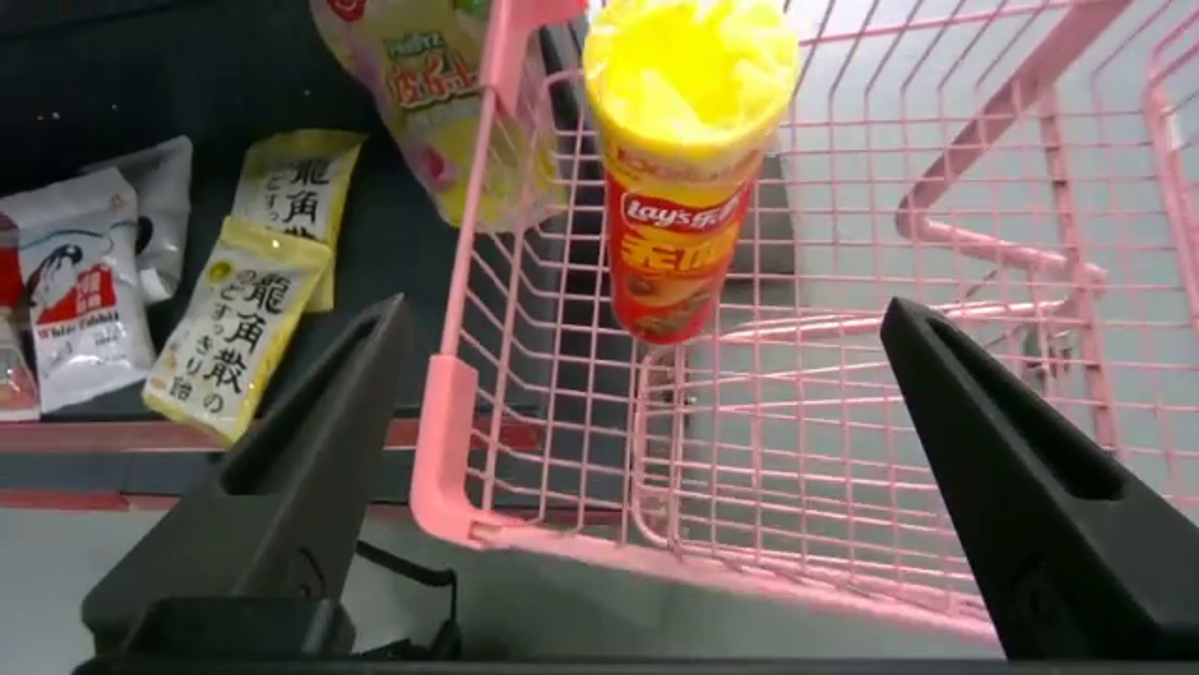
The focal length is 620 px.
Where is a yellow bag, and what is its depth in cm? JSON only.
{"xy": [227, 345], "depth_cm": 54.1}
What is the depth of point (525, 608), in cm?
94.8
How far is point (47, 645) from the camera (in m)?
1.067
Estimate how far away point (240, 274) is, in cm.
56.7
